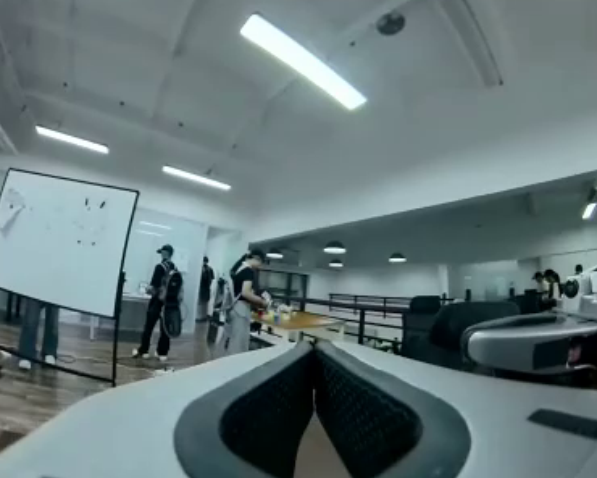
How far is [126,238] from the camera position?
1502 mm

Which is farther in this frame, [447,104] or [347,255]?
[347,255]

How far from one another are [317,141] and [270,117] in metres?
0.925

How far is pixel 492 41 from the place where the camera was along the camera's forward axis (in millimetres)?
1534

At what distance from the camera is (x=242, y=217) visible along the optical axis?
559.9 centimetres

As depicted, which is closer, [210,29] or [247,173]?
[210,29]

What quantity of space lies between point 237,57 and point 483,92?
9.715 feet

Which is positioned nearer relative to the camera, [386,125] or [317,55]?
[317,55]

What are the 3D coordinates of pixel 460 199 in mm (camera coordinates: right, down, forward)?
(1749, -409, 2319)

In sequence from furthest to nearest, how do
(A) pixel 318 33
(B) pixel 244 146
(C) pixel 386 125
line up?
1. (B) pixel 244 146
2. (C) pixel 386 125
3. (A) pixel 318 33

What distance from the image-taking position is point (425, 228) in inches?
185.23

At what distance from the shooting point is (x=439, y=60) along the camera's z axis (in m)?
2.059

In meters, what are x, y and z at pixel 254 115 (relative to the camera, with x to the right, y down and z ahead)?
(-0.698, -1.913, 3.488)

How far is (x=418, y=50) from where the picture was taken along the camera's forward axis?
79.63 inches

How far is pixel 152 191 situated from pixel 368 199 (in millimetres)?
4215

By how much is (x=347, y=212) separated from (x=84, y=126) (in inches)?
205.66

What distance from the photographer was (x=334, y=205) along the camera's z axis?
3770 mm

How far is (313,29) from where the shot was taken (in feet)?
6.631

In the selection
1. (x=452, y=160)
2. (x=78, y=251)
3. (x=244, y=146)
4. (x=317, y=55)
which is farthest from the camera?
(x=244, y=146)

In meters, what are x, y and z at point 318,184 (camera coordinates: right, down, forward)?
(0.346, -0.927, 4.097)

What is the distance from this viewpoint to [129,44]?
2.202 m

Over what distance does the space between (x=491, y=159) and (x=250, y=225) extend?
15.785 ft

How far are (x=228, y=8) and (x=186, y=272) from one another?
4.513 m
